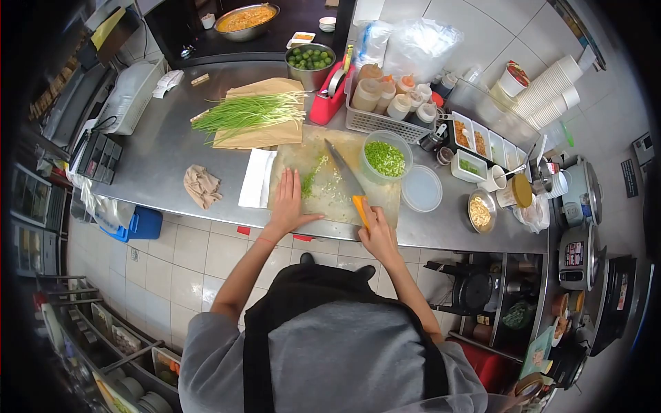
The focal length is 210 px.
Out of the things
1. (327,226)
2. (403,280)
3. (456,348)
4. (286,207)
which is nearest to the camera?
(456,348)

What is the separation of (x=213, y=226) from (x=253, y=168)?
3.464 ft

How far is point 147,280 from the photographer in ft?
3.896

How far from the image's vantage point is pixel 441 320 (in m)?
1.405

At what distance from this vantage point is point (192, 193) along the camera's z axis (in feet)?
1.615

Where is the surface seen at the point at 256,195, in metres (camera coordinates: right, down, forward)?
(-0.204, -0.037, 0.506)

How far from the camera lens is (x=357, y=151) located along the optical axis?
22.44 inches

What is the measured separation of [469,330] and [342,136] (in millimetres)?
1715

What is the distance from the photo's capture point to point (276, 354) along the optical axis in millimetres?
171

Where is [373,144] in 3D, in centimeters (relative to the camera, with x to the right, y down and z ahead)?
(10.1, -18.3, 56.7)

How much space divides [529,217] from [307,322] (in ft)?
3.064

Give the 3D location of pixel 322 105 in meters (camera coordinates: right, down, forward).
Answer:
(-0.040, -0.282, 0.518)

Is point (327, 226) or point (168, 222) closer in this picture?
point (327, 226)

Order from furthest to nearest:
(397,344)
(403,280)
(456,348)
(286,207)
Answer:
(286,207), (403,280), (456,348), (397,344)

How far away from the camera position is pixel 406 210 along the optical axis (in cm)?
57.1

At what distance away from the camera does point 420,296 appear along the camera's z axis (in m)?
0.410

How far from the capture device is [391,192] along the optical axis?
56.8 cm

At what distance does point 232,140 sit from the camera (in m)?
0.539

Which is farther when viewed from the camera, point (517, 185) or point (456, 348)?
point (517, 185)

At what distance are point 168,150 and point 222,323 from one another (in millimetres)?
599

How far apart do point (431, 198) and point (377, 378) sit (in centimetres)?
53.5

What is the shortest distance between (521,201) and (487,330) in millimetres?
1167

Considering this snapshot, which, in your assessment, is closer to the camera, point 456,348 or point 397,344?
point 397,344
